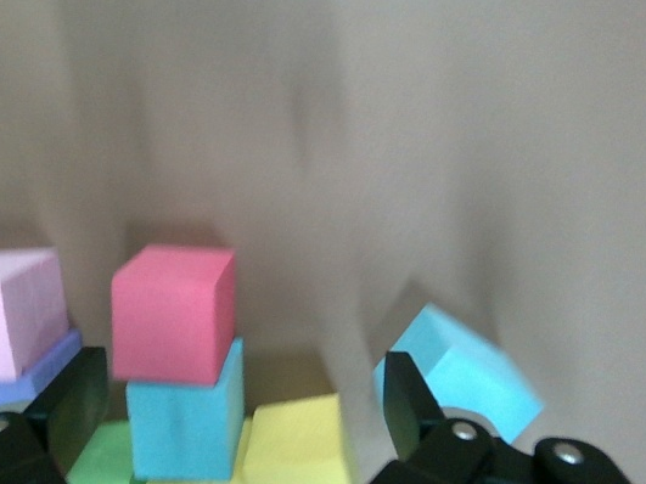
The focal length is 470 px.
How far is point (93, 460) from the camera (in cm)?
31.4
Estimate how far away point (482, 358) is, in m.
0.272
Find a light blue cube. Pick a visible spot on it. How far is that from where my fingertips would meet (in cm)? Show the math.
Where the fingertips would meet: at (246, 375), depth ≈ 16.4 cm
Light blue cube: at (187, 426), depth ≈ 26.9 cm
Ahead = object depth − fingertip depth = 26.9 − 16.4 = 10.5 cm
Right of the fingertips ≈ -4.0 cm
Down from the fingertips ≈ 6.9 cm
Total distance = √(ahead² + right² + down²) = √(10.5² + (-4.0)² + 6.9²) = 13.2 cm
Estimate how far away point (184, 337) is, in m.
0.259
